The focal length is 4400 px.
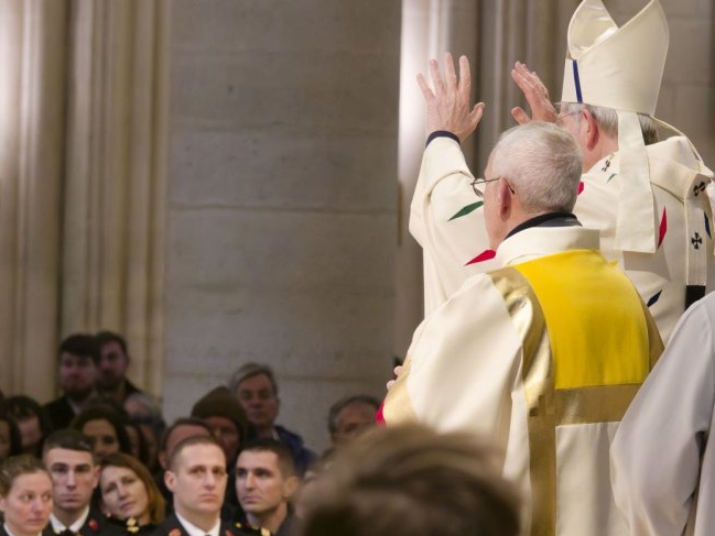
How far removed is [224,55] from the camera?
71.9 feet

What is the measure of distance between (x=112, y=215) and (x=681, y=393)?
25044 mm

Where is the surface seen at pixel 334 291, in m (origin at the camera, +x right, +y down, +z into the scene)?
(-0.12, 0.12, 22.08)

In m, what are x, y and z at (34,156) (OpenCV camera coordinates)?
(-2.47, -0.85, 33.70)

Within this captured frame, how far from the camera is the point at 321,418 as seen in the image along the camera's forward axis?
74.0 ft

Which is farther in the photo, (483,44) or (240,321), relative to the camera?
(483,44)

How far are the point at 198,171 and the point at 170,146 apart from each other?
1.22ft

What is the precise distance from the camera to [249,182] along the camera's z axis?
22.0 m

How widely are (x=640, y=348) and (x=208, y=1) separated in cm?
1186

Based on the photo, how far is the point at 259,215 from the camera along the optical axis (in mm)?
22016

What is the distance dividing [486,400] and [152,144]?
80.3 ft

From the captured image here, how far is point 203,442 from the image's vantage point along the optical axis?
14.9m

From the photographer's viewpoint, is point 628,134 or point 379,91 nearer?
point 628,134

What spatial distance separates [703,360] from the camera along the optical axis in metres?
8.56

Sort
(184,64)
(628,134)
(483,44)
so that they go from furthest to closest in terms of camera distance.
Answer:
(483,44) > (184,64) > (628,134)

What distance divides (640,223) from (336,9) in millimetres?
10524

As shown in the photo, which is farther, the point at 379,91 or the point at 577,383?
the point at 379,91

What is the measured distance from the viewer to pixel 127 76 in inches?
1340

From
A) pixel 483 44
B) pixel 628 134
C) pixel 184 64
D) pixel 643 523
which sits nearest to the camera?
pixel 643 523

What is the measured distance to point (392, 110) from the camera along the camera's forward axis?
22.2m

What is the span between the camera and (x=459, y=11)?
29736mm

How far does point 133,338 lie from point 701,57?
7.71 m

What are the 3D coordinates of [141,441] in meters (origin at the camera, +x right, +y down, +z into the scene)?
(-0.97, 0.78, 19.73)
